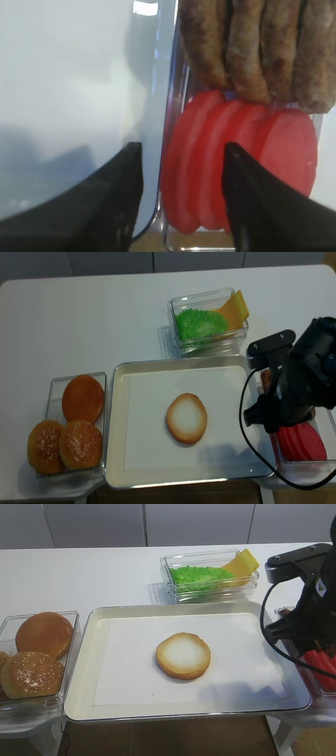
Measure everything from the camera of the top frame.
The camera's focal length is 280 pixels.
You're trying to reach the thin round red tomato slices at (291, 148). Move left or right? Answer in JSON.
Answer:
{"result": "right"}
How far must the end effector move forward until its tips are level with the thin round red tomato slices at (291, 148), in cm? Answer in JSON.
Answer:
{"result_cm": 6.1}
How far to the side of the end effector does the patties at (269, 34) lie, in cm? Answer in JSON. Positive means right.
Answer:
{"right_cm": 4.1}
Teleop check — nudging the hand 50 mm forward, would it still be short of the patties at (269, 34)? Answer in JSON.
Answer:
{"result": false}
